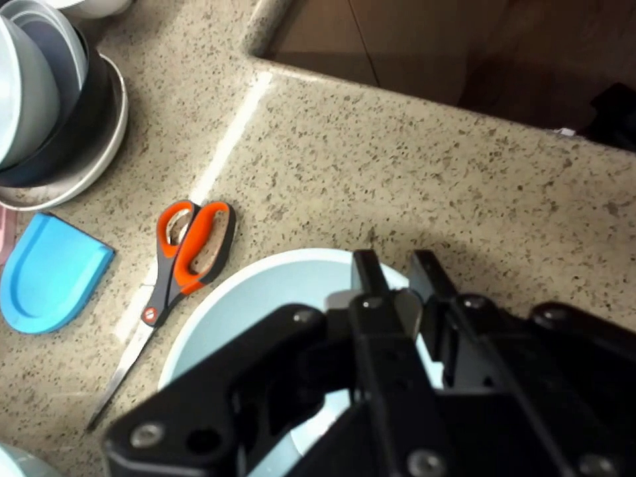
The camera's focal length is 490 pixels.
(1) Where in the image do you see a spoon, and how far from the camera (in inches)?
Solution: I don't see any spoon in this image.
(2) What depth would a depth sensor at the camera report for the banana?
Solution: I can't see the banana here.
(3) Give a pixel on a blue flat scoop, and its distance along the optical axis in inches.
Solution: column 56, row 275, 17.7 inches
